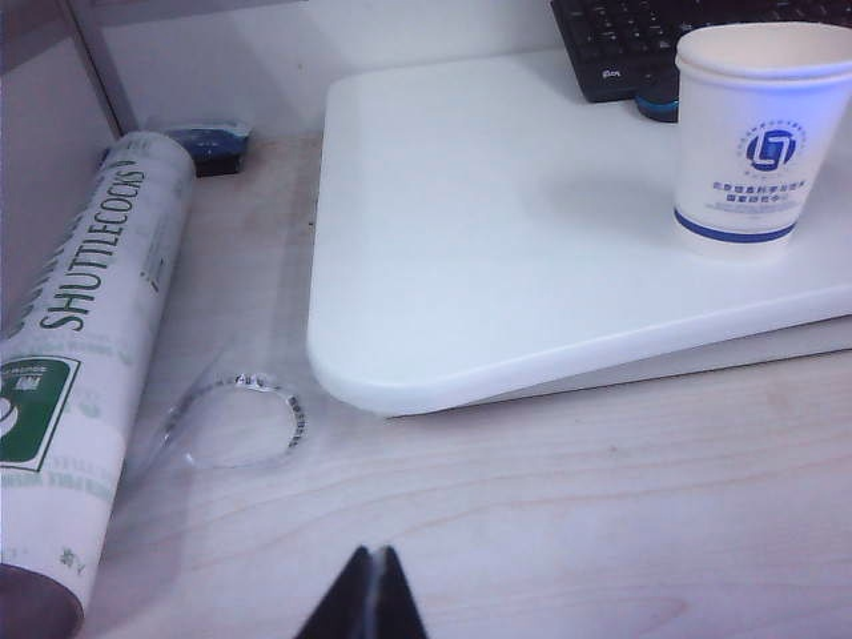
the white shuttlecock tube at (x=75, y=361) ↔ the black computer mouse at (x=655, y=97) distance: 39.6 cm
